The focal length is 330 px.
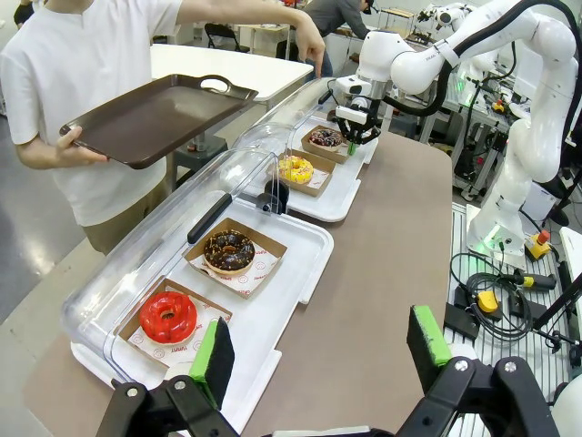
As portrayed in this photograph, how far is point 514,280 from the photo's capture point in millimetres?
793

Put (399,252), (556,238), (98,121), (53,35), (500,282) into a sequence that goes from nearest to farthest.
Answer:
(53,35) → (98,121) → (399,252) → (500,282) → (556,238)

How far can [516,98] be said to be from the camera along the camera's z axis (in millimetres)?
1830

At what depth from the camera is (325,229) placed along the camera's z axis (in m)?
0.694

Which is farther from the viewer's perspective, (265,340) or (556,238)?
(556,238)

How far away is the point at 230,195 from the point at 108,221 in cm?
51.5

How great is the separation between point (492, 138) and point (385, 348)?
2290 mm

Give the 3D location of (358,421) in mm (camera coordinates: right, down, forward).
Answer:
(100, 290, 417)

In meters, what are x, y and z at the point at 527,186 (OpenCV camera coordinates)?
(0.681, -0.106, 0.770)

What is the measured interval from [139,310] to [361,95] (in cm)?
67.5

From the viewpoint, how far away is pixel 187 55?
5.278 feet

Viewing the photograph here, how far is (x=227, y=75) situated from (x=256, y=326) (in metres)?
1.213

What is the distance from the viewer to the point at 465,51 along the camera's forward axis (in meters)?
0.549

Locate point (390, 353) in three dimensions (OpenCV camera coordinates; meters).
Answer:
(0.167, 0.217, 0.502)

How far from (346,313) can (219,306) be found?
0.713ft

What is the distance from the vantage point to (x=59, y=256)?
154.5cm

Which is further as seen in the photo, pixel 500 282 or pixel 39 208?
pixel 39 208

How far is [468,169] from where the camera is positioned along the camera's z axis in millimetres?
2487

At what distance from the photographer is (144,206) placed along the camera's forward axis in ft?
2.901

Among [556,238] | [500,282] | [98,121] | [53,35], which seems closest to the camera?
[53,35]

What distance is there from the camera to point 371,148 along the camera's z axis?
2.997ft

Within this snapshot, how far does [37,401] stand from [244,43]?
13.289 ft

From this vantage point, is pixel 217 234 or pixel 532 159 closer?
pixel 217 234
